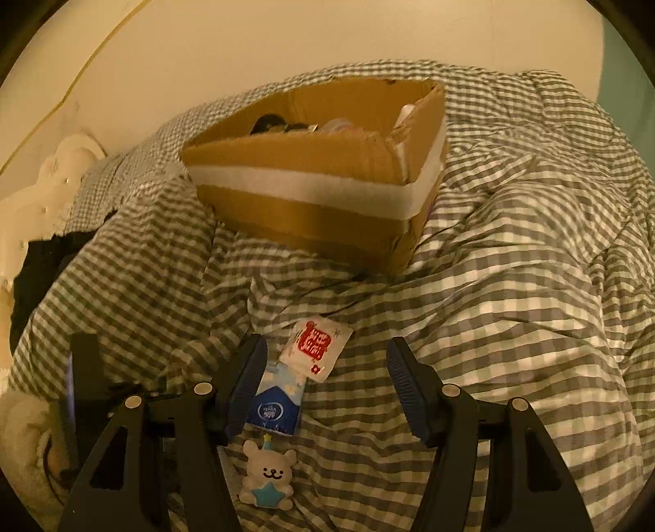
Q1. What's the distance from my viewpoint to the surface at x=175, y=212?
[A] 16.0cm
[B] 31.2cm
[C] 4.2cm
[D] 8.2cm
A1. [B]

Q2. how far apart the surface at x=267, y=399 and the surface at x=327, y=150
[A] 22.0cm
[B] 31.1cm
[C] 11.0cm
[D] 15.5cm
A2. [A]

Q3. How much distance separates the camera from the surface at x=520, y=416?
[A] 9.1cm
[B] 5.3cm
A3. [B]

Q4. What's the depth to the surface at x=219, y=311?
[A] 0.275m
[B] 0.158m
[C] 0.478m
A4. [A]

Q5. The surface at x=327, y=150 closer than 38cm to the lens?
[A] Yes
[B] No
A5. [A]

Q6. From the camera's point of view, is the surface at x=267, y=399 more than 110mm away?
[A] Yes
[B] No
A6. [A]

